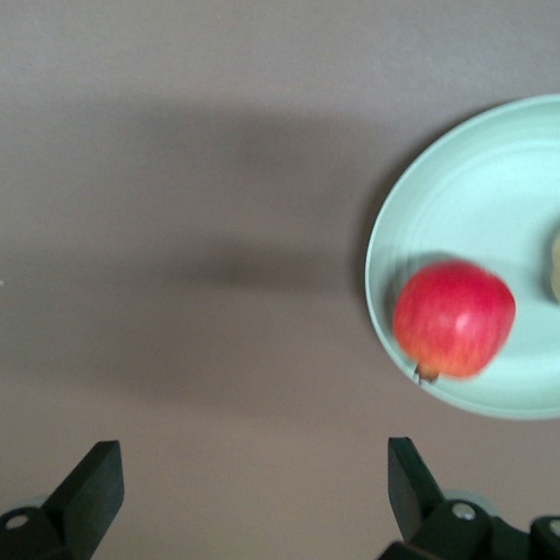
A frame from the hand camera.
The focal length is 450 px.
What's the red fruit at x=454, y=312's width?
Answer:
about 8cm
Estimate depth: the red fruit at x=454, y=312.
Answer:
about 28cm
